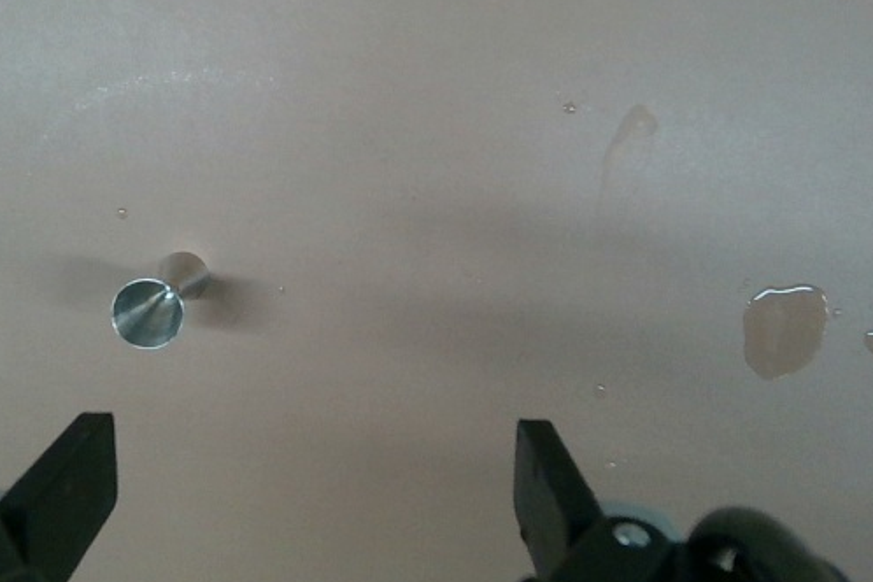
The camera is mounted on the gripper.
Lateral shift needed to align the end effector with the small shiny steel hourglass jigger?
A: right: 13.1 cm B: left: 13.1 cm
B

Determine the axial distance between the fingertips and the small shiny steel hourglass jigger.
A: 29.0 cm B: 50.4 cm
A

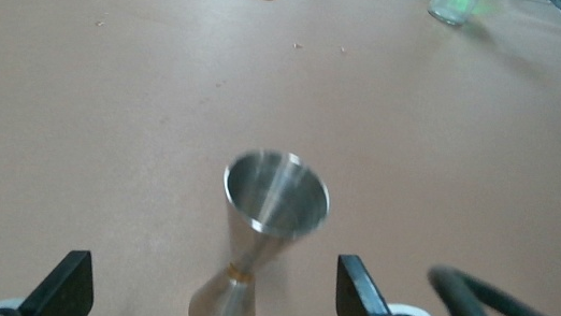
Lateral shift needed to align the end effector with the jigger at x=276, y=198?
A: right: 2.8 cm B: left: 2.8 cm
A

Determine the axial distance between the fingertips and the jigger.
A: 1.8 cm B: 8.5 cm C: 0.9 cm D: 4.0 cm
D

